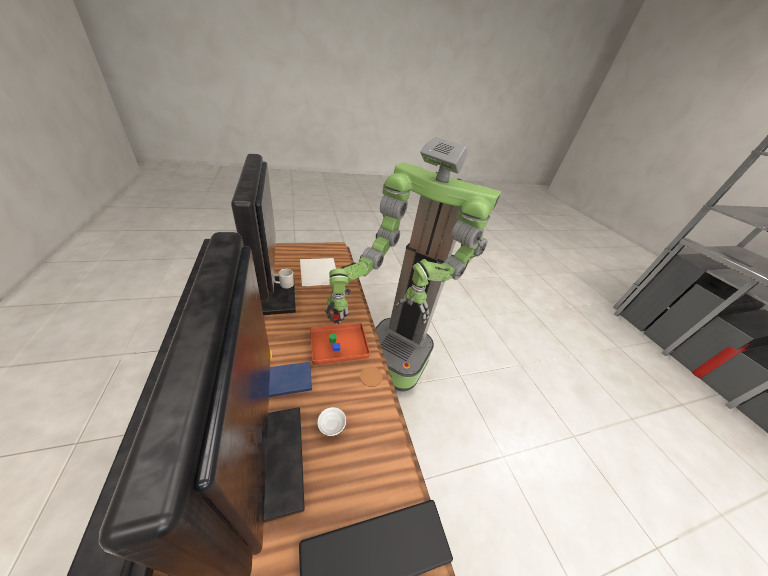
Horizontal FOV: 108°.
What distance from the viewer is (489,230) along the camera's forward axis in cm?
447.5

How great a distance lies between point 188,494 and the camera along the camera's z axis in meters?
0.306

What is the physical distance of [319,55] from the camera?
4.394 metres

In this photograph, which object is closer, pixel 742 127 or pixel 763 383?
pixel 763 383

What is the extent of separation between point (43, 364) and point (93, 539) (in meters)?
1.883

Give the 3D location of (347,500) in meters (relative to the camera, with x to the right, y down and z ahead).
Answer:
(-0.115, 0.670, 0.874)

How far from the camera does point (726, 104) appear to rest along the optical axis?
3794mm

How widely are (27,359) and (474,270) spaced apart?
12.852 ft

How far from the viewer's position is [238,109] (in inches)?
179.41

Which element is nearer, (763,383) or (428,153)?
(428,153)

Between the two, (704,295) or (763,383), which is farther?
(704,295)

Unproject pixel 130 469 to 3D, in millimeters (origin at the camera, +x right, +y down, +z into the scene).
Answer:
(-275, 197, 301)

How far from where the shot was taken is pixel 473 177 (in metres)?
6.485

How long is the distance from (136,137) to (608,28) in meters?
8.610

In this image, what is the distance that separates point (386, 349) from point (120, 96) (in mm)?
5522

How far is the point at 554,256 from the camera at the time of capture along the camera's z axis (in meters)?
4.084

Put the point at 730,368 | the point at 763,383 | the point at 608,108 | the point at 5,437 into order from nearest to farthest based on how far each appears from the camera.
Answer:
1. the point at 5,437
2. the point at 763,383
3. the point at 730,368
4. the point at 608,108

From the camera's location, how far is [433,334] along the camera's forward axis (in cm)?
252.5

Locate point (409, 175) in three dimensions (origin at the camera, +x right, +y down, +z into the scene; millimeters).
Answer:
(122, -538, 1325)

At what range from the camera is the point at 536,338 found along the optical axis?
8.779 feet

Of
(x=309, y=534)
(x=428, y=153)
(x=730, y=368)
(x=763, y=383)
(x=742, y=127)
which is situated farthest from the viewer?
(x=742, y=127)

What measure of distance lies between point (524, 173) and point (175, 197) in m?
7.146

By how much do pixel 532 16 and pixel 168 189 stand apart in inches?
260.26
